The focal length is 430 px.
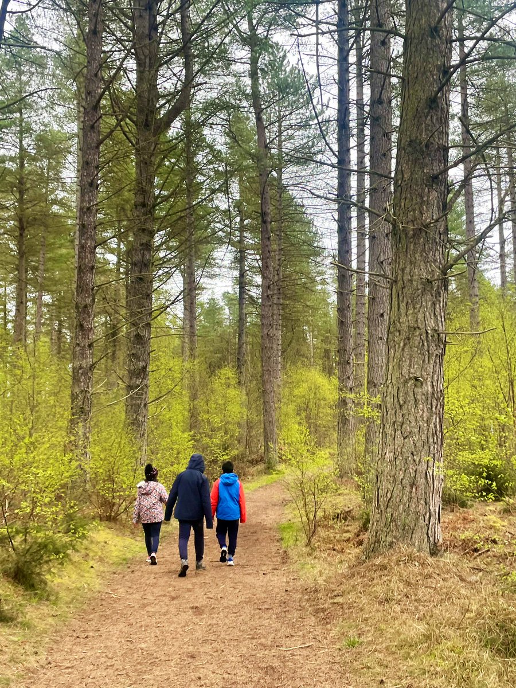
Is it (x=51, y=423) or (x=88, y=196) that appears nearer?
(x=51, y=423)

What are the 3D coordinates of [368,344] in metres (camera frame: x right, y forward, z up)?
(2.19, 8.59, -0.02)

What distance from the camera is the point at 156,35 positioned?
29.1 ft

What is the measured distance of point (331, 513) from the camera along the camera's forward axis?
7770 mm

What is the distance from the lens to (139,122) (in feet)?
28.3

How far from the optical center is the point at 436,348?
4.41 metres

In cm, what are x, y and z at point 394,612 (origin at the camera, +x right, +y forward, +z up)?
(110, 350, -216)

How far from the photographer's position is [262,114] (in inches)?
604

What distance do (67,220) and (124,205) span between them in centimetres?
623

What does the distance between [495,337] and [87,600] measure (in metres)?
7.71

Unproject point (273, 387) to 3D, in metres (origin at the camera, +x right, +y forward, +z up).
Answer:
(0.52, 14.96, -1.49)

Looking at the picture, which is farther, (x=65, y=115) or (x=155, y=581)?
(x=65, y=115)

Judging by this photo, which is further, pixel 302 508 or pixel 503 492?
pixel 302 508

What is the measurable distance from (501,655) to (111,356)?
16167 mm

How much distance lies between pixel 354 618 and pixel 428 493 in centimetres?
138

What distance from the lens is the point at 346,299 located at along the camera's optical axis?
36.7 ft

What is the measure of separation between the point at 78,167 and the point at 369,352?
30.5 feet

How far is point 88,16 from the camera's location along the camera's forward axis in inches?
294

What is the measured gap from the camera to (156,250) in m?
9.45

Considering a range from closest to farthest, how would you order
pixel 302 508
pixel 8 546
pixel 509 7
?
pixel 509 7
pixel 8 546
pixel 302 508

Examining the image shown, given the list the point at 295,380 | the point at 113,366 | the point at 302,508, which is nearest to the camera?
the point at 302,508

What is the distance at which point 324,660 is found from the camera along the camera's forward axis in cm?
320

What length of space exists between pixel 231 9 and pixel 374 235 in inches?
201
